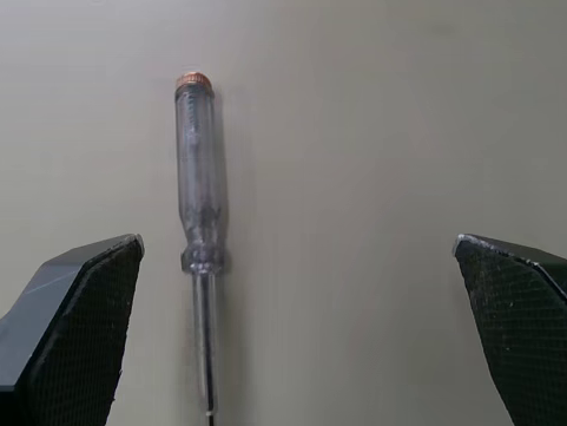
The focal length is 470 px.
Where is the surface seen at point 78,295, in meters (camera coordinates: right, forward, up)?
(-0.031, 0.067, -0.012)

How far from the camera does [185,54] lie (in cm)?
16.8

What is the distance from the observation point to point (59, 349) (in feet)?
0.201

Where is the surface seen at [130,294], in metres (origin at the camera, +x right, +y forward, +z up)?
(-0.031, 0.092, -0.016)

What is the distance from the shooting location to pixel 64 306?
6.4cm

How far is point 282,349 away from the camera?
0.408 ft

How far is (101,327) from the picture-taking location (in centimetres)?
7.5

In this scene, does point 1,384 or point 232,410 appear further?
point 232,410

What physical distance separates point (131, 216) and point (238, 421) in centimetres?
6.6

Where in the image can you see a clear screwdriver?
[200, 197]

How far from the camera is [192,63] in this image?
167 millimetres

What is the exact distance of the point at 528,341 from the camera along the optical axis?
7.8 centimetres

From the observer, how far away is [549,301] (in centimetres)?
7.3

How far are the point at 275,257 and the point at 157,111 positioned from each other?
2.59 inches

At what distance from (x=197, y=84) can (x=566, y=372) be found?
0.132 meters

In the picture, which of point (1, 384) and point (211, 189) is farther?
point (211, 189)

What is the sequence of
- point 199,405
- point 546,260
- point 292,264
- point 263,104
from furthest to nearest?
point 263,104 → point 292,264 → point 199,405 → point 546,260

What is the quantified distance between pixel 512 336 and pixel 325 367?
0.174 feet
